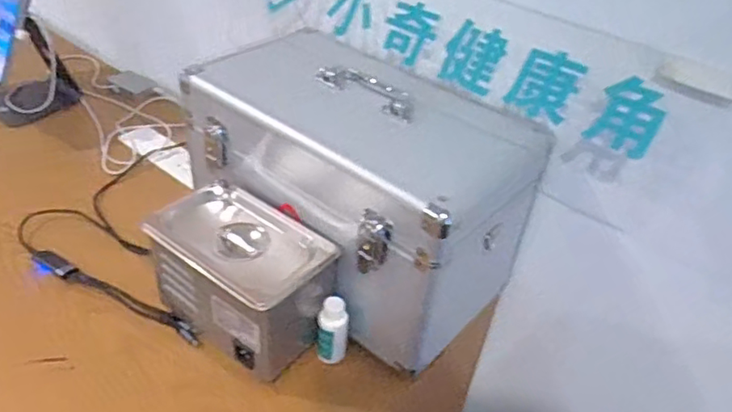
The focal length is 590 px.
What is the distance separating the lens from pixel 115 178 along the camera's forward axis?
2.744 ft

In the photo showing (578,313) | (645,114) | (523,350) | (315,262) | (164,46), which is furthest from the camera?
(164,46)

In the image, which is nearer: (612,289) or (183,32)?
(612,289)

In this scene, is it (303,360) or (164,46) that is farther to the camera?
(164,46)

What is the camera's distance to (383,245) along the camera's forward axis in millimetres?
525

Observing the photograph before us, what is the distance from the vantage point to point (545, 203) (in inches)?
25.79

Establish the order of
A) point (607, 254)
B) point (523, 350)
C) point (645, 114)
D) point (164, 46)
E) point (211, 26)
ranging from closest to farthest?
1. point (645, 114)
2. point (607, 254)
3. point (523, 350)
4. point (211, 26)
5. point (164, 46)

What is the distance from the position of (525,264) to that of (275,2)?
45.4cm

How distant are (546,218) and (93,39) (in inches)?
35.62

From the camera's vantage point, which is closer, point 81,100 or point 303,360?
point 303,360

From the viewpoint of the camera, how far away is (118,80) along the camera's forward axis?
99.5 centimetres

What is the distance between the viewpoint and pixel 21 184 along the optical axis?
821 mm

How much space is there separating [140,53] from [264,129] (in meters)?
0.602

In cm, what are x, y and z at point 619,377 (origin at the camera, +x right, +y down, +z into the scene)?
(30.8, 20.9, 71.6)

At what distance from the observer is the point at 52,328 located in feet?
2.023

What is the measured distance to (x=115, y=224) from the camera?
0.758 metres

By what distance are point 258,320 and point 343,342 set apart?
0.364 ft

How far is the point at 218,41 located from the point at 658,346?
2.417 feet

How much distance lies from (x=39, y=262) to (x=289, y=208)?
0.317 m

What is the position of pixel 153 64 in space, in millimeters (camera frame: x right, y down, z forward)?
(-377, -252, 1045)

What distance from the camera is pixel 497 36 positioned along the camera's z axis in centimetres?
57.4

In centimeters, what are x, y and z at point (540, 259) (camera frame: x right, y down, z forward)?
(21.7, 6.7, 72.8)

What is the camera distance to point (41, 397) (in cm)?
56.4
